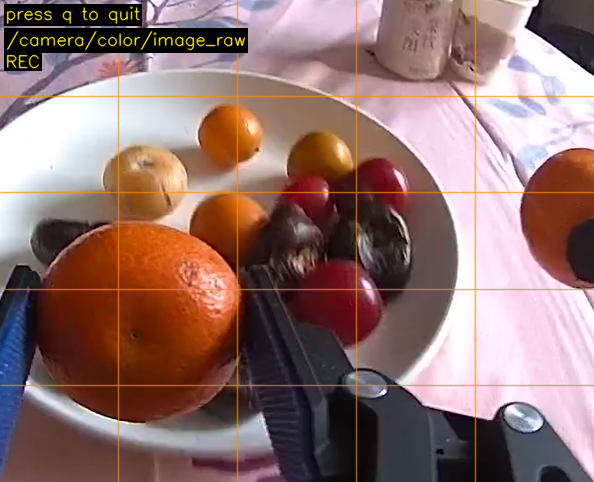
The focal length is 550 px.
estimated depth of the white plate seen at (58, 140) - 29.4 centimetres
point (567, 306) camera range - 29.5 centimetres
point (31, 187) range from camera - 27.3 centimetres
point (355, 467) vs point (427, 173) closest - Point (355, 467)
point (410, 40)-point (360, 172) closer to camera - Point (360, 172)
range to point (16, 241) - 25.0 centimetres
